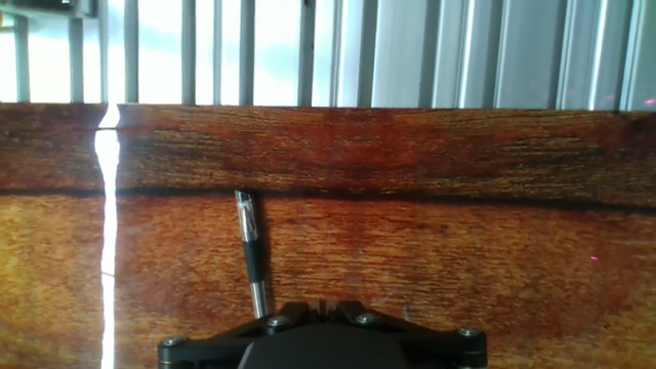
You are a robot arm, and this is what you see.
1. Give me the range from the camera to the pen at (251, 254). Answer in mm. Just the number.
316
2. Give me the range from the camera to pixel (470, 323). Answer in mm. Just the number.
317
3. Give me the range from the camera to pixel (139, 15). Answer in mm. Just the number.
312
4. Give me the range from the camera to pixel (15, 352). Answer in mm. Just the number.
354
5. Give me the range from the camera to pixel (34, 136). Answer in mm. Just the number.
329
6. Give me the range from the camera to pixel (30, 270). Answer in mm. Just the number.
343
